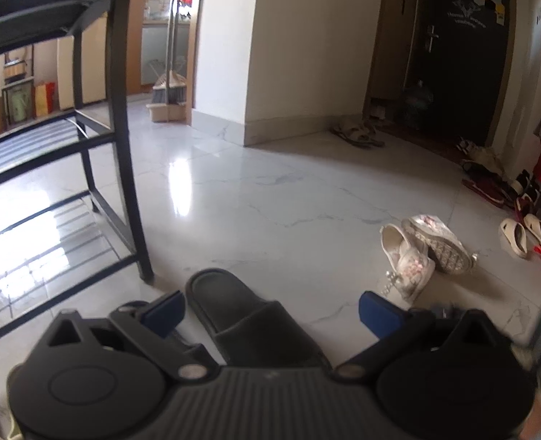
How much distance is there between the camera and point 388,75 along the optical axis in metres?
1.78

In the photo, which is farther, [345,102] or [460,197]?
[345,102]

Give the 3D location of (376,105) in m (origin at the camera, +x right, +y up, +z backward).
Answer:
(0.915, 0.996, -2.052)

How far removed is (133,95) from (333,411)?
2679 mm

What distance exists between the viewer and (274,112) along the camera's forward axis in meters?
1.08

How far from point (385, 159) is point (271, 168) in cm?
61.7

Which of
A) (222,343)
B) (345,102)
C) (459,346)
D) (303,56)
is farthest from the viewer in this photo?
(345,102)

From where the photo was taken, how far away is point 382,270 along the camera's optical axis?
522 mm

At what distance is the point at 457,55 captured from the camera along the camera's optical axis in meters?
1.67

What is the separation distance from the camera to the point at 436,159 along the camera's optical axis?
1374 mm

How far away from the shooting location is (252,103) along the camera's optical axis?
38.29 inches

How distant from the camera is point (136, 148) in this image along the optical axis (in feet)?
3.09

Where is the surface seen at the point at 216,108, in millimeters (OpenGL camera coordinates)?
(-230, 478, -1071)

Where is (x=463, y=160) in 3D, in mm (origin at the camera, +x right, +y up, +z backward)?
(1145, 361, -1266)

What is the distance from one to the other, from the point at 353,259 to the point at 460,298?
10.69 inches

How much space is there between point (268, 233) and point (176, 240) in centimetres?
19.7

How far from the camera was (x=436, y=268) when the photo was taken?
527 mm

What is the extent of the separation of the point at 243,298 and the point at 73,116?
1.697 ft

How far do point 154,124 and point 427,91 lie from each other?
232.5cm

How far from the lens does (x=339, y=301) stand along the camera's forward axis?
444 millimetres

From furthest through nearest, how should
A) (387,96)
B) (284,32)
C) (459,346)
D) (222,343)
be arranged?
(387,96), (284,32), (222,343), (459,346)

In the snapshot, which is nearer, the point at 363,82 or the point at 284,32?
the point at 284,32
